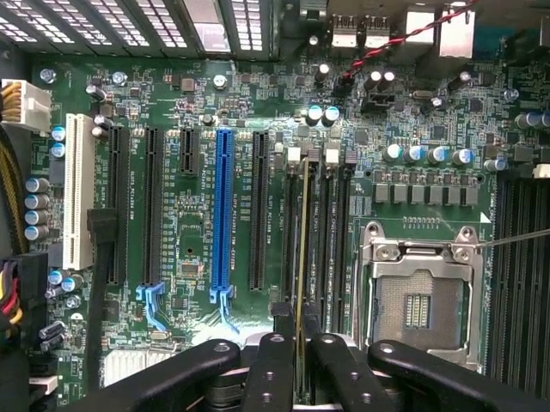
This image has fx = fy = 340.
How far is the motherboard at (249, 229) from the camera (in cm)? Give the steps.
Actual size ≈ 26.5 cm
Edge pixels: (49, 229), (492, 231)
Size in the image = sqrt((492 - 49)^2 + (231 - 229)^2) = 443 px
Distance from the camera = focal length * actual size / size in the image = 340 * 26.5 / 443 = 20.3 cm
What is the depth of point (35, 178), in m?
0.191
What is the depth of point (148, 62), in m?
0.198
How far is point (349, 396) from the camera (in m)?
0.076
